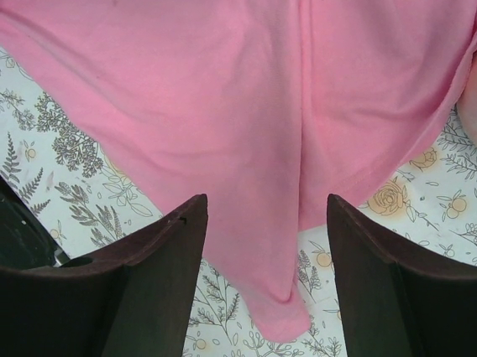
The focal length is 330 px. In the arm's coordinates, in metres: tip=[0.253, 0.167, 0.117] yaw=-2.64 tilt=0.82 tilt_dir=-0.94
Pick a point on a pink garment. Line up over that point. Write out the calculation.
Pink garment: pixel (267, 84)
Spot straight below the gripper: (284, 178)
Offset right in the image ≈ -0.013 m
Offset up in the image ≈ 0.068 m
Image right, in the arm's axes = (cos(yaw), sin(yaw)) = (cos(-2.64), sin(-2.64)) = (-0.877, -0.481)
Image up, in the arm's axes = (-sin(yaw), cos(yaw)) = (0.481, -0.877)
Move = offset right × image right + offset up × image up = -0.013 × (-0.877, -0.481) + 0.068 × (0.481, -0.877) = (0.044, -0.053) m
Target = tip + move = (0.253, 0.167) + (0.044, -0.053) = (0.297, 0.114) m
Distance to move = √(0.044² + (-0.053)²) = 0.069 m
Lined up before moving (within 0.02 m)? 0.069 ≥ 0.02, so no
